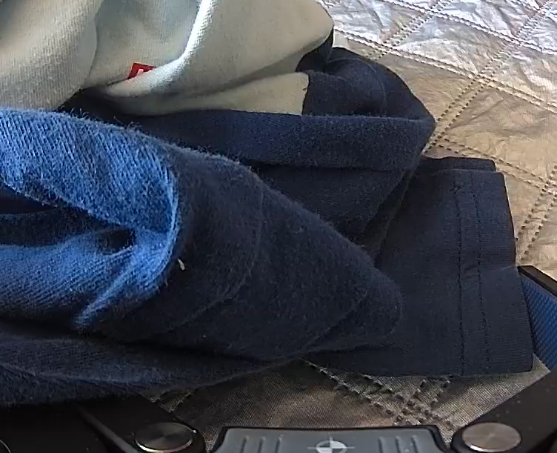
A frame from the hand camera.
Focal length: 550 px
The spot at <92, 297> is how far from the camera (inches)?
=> 3.1
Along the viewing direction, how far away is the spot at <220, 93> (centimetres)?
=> 11.4
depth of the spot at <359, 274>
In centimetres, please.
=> 10.1
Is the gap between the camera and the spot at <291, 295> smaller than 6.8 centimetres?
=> no
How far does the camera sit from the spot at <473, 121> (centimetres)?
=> 20.8
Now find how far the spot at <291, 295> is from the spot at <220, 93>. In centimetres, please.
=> 4.7
